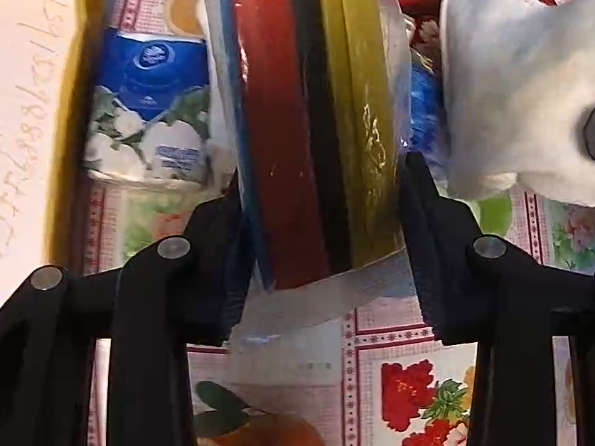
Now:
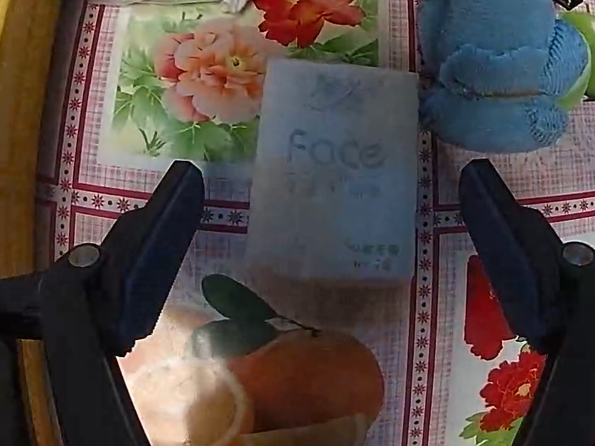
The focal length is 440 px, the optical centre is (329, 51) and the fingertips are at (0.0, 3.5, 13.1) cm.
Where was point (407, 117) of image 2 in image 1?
[337, 279]
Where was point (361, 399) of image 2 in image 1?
out of view
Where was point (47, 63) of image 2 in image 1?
[67, 233]
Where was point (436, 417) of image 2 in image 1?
out of view
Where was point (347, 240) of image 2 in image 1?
[297, 359]
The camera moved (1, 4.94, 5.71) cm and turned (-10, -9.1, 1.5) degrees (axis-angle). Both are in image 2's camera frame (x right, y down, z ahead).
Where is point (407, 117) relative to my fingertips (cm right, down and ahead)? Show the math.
Same point in image 1: (337, 279)
Lens distortion: too large to triangulate
Depth ≈ 13.0 cm
Right of the camera = (x − centre x) × depth / focal length = (407 − 329) × 13.0 / 440 = 2.3 cm
Down from the camera = (y − centre y) × depth / focal length = (117 − 51) × 13.0 / 440 = 1.9 cm
From the fingertips = (right, down, depth) − fingertips = (2.3, 1.9, 13.0) − (0.0, 3.5, 13.1) = (2.3, -1.6, -0.1) cm
Between the fingers? maybe
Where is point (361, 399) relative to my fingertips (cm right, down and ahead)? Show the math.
Same point in image 1: out of view, so can't triangulate
Depth ≈ 11.4 cm
Right of the camera ≈ 1.1 cm
Down from the camera ≈ 11.8 cm
From the fingertips = (right, down, depth) − fingertips = (1.1, 11.8, 11.4) − (0.0, 3.5, 13.1) = (1.1, 8.3, -1.7) cm
Between the fingers? no
